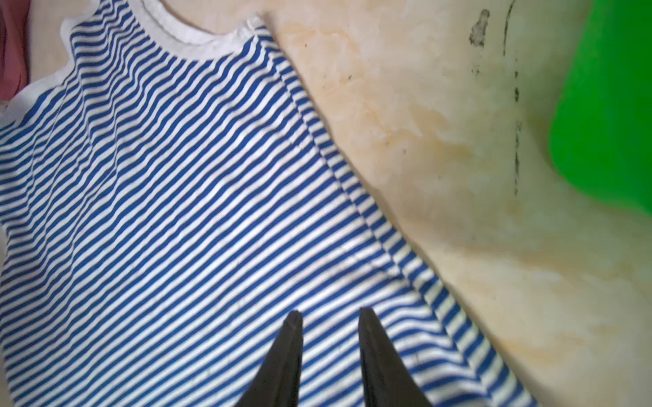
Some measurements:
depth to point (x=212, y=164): 19.5 centimeters.
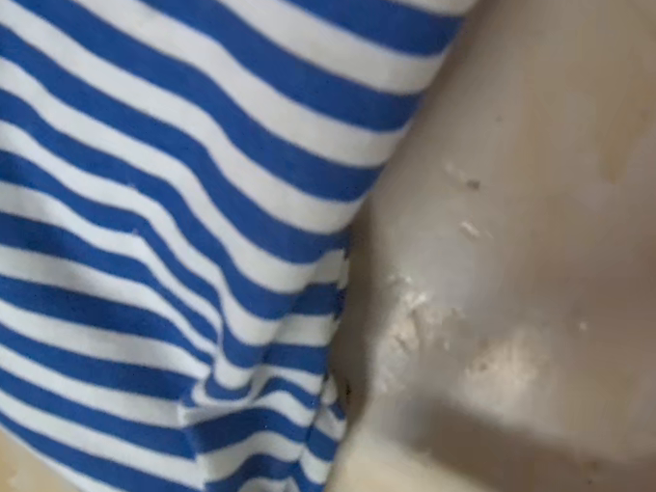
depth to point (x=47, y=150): 11.1 centimeters.
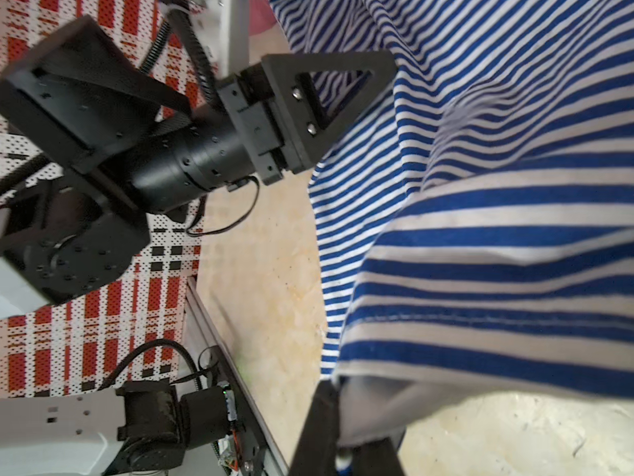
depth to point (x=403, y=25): 22.5 centimeters.
